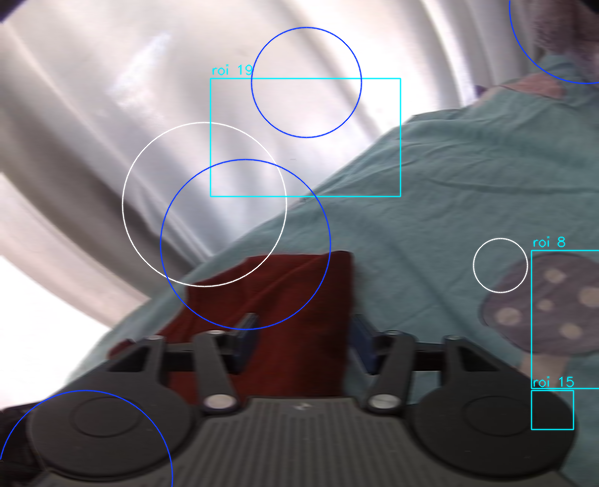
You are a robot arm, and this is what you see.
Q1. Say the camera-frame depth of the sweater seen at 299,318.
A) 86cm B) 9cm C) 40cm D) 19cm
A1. D)

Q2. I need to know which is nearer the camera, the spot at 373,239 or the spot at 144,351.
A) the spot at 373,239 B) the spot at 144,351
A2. B)

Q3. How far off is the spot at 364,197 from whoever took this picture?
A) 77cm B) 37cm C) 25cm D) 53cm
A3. C)

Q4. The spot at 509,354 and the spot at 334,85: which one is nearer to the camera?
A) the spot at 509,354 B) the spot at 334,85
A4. A)

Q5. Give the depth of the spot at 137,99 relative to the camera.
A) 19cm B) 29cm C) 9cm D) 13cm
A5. B)

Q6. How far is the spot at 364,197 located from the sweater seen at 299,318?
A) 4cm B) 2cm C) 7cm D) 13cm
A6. D)

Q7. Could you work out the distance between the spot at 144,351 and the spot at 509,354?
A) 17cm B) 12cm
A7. A)

